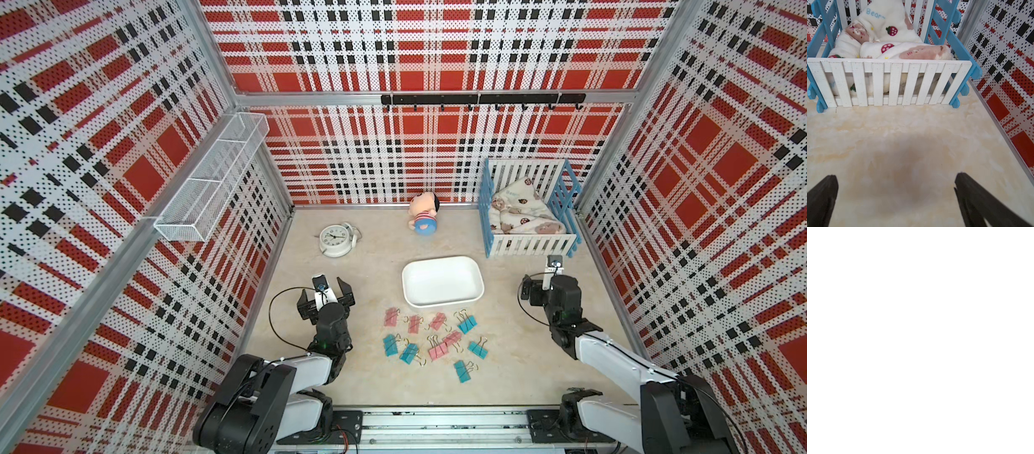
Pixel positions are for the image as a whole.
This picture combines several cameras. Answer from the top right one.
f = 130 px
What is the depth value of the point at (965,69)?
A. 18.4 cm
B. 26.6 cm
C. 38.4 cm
B
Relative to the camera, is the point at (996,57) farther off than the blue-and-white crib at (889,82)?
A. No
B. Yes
B
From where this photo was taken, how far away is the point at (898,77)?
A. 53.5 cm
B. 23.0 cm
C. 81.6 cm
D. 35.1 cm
B
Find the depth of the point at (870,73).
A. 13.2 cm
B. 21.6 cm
B
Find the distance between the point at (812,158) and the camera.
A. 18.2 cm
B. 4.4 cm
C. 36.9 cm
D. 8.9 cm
A
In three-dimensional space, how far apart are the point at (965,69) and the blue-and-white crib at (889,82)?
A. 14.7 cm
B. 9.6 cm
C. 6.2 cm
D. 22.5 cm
A
